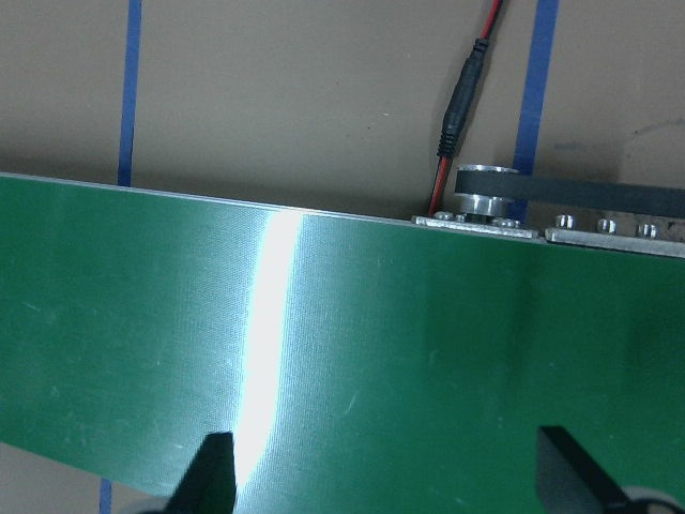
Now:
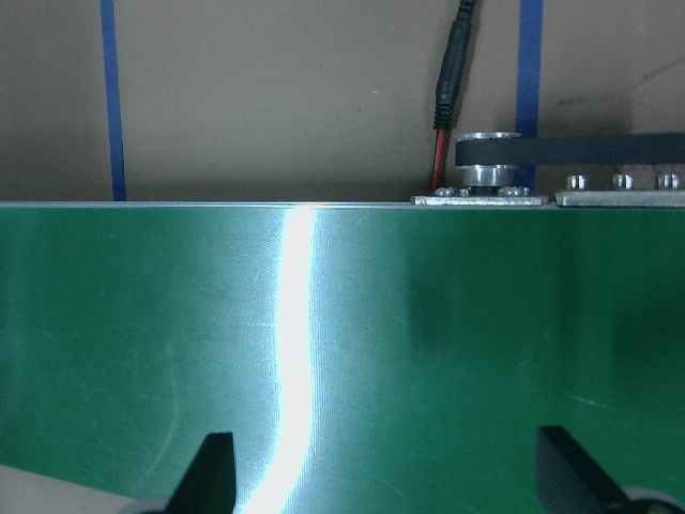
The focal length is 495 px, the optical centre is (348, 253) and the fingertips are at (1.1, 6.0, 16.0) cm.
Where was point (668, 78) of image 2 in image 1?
[656, 137]
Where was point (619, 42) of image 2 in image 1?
[615, 98]
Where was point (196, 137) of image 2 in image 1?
[207, 135]
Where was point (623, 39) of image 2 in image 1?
[620, 96]
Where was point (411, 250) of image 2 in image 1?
[405, 264]
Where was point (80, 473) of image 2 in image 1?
[70, 455]
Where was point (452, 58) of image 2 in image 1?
[461, 92]
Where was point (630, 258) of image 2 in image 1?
[606, 296]
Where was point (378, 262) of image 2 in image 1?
[371, 272]
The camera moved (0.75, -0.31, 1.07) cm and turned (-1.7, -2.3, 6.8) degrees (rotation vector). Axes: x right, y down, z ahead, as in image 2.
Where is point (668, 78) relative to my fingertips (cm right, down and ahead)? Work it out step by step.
Match in image 1: (656, 137)
Lens distortion: small
Corrected for the turn = (656, 137) rotated by (1.7, 2.3, -6.8) degrees = (670, 80)
Parallax in x = 670 - 668 = 2 px, too small to triangulate
Estimated depth ≈ 21.0 cm
Right of the camera = (x - centre x) · depth / focal length = (668 - 348) · 21.0 / 495 = 13.6 cm
Down from the camera = (y - centre y) · depth / focal length = (78 - 253) · 21.0 / 495 = -7.4 cm
Offset = (right, down, depth) - fingertips = (13.6, -7.4, 21.0) - (1.1, 6.0, 16.0) = (12.5, -13.4, 5.0) cm
Would closing now pinch that exact spot? no
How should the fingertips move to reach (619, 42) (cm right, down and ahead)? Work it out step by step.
Match in image 1: (615, 98)
Lens distortion: small
Corrected for the turn = (615, 98) rotated by (1.7, 2.3, -6.8) degrees = (622, 45)
Parallax in x = 622 - 619 = 3 px, too small to triangulate
Estimated depth ≈ 21.4 cm
Right of the camera = (x - centre x) · depth / focal length = (619 - 348) · 21.4 / 495 = 11.7 cm
Down from the camera = (y - centre y) · depth / focal length = (42 - 253) · 21.4 / 495 = -9.1 cm
Offset = (right, down, depth) - fingertips = (11.7, -9.1, 21.4) - (1.1, 6.0, 16.0) = (10.6, -15.1, 5.4) cm
Would closing now pinch that exact spot? no
